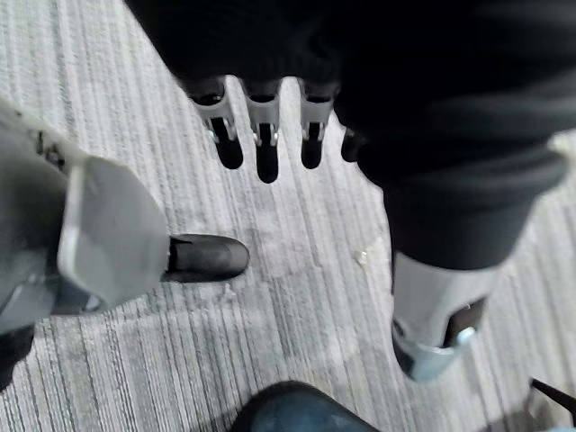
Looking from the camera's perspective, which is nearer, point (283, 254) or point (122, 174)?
point (122, 174)

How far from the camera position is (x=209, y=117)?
13.5 cm

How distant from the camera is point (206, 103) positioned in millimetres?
122

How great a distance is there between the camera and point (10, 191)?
0.260 ft

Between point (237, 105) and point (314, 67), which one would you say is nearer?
point (314, 67)

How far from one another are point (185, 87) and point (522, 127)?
0.323ft

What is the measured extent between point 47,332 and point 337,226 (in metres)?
0.427

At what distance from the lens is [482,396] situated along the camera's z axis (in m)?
0.531

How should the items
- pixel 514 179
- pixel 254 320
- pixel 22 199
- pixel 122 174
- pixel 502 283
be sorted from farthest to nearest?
pixel 502 283, pixel 254 320, pixel 122 174, pixel 22 199, pixel 514 179

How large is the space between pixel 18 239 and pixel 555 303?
3.084 ft

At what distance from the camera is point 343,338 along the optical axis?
0.455 metres

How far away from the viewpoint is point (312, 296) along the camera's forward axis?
0.452 metres

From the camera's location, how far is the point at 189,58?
0.066 m

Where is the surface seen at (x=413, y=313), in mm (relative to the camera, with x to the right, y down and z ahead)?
(28, 21, 64)

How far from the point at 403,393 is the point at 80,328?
19.74 inches

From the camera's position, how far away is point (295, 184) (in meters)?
0.471

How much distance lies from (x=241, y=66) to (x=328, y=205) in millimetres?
425

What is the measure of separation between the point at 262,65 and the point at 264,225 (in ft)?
1.259

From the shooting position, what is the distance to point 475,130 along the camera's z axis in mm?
43

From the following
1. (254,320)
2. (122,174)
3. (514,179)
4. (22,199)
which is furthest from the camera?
(254,320)

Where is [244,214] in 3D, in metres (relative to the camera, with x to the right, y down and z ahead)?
(-0.083, -0.014, 0.435)

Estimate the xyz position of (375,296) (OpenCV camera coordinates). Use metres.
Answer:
(0.142, 0.130, 0.486)
